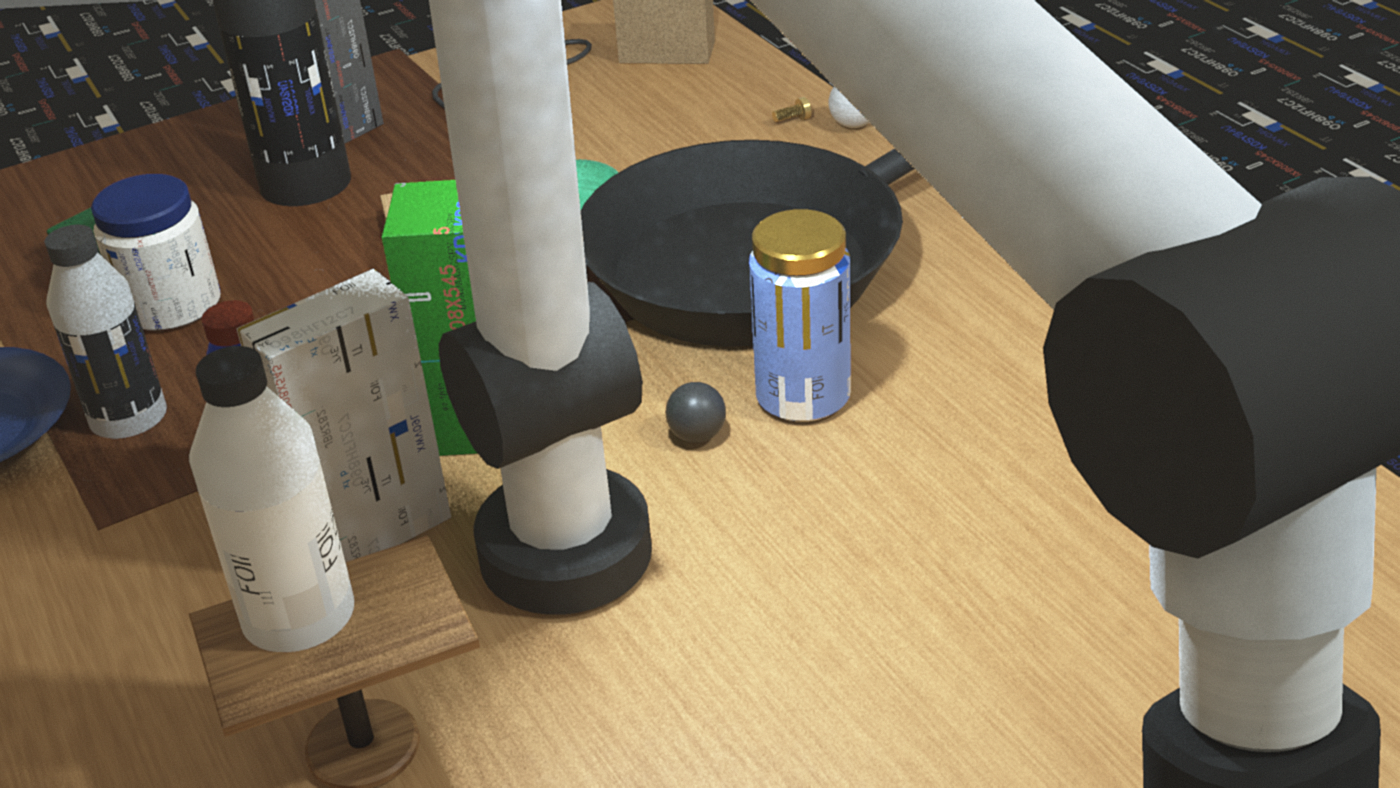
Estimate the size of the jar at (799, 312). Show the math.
Real size ~ 13.9 cm
Edge pixels: (799, 209), (800, 421)
Size in pixels = sqrt((800 - 799)**2 + (421 - 209)**2) = 212 px
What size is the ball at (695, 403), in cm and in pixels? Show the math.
Real size ~ 3.9 cm
Edge pixels: (695, 382), (695, 442)
Size in pixels = 442 - 382 = 60 px
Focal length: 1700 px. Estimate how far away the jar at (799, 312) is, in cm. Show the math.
Depth = focal length * real size / size in pixels = 1700 * 13.9 / 212 = 111.5 cm
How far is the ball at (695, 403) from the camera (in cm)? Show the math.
Depth = focal length * real size / size in pixels = 1700 * 3.9 / 60 = 110.5 cm
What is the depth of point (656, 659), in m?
0.96
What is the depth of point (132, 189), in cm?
123.0
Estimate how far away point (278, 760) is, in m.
0.92
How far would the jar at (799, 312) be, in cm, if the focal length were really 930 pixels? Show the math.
Depth = focal length * real size / size in pixels = 930 * 13.9 / 212 = 61.0 cm
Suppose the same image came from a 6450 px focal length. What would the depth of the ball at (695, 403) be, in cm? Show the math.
Depth = focal length * real size / size in pixels = 6450 * 3.9 / 60 = 419.2 cm
